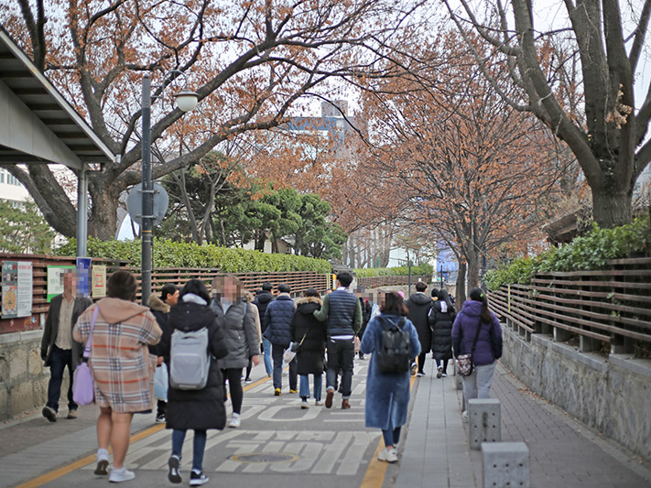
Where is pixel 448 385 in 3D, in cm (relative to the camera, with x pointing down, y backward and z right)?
(268, -1449, 232)

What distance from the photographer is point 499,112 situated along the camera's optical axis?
27.2 metres

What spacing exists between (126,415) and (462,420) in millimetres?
5221

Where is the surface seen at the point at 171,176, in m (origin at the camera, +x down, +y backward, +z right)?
(-3.15, -35.76, -7.15)

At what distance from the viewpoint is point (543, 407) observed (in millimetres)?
11319

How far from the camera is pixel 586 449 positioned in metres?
7.84

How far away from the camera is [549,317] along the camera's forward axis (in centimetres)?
1299

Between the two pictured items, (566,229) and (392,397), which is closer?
(392,397)

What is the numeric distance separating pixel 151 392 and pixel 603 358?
5447 millimetres

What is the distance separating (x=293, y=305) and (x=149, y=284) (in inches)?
92.2

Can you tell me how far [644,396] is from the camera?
7.26m

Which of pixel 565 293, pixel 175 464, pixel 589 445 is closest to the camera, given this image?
pixel 175 464

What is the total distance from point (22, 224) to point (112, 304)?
4598 cm

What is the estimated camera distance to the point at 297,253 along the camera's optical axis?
5023cm

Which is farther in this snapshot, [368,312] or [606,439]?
[368,312]

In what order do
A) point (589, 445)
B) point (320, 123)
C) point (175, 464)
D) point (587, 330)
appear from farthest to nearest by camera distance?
point (320, 123)
point (587, 330)
point (589, 445)
point (175, 464)

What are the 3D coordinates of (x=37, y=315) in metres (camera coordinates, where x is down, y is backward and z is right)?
(1.05, -11.37, -4.26)

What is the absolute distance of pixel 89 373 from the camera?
21.3 ft

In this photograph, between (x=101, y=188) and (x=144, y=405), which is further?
(x=101, y=188)

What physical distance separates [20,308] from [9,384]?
3.57 feet

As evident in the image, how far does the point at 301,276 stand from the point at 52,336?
33.7m

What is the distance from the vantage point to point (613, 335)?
8647 millimetres

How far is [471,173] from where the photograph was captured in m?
27.4
